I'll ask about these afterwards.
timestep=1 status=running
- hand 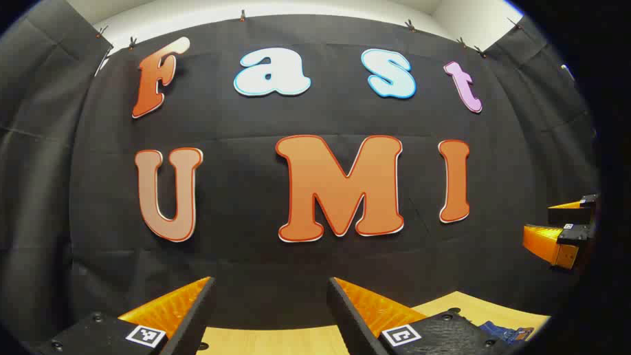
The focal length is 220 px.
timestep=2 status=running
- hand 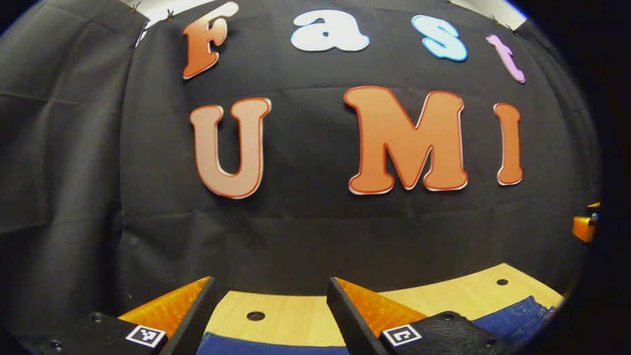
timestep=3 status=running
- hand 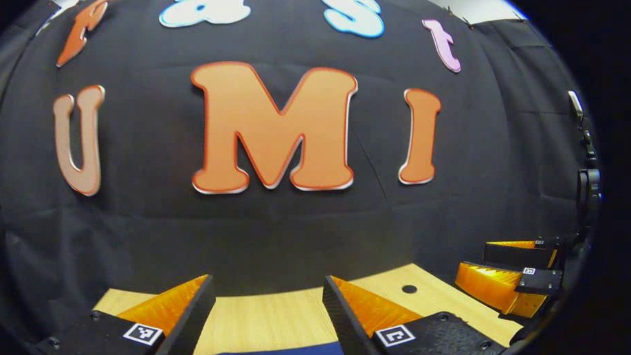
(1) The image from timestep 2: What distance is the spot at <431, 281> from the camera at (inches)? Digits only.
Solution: 26.9
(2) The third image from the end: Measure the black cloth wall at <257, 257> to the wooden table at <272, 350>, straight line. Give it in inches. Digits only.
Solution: 14.8
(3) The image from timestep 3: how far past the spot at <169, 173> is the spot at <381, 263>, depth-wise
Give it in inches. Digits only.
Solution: 11.4
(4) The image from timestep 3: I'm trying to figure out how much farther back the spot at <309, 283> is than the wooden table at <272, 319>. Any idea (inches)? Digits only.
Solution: 3.9
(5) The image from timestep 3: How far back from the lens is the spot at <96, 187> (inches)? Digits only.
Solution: 13.0
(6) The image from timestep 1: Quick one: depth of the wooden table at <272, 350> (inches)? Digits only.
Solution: 18.8
